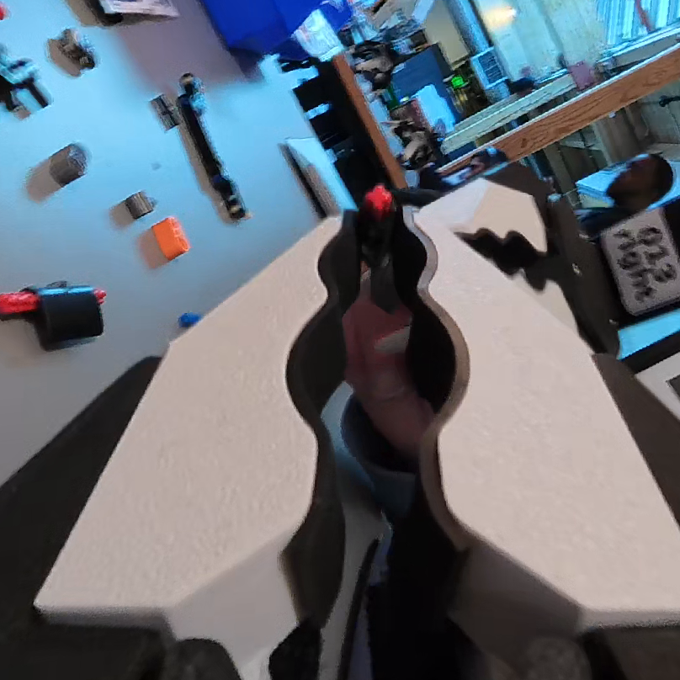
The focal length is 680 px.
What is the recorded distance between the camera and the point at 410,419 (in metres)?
0.28

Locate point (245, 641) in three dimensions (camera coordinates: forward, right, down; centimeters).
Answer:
(7.2, -0.9, 3.0)

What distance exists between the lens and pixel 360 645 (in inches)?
10.27

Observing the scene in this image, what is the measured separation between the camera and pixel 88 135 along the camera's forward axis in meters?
0.25

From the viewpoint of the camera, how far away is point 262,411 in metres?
0.09

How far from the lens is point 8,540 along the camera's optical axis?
7.4 centimetres

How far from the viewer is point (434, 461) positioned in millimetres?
79

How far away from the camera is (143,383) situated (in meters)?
0.09

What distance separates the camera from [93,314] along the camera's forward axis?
0.627 ft

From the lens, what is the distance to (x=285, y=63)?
2.16 meters
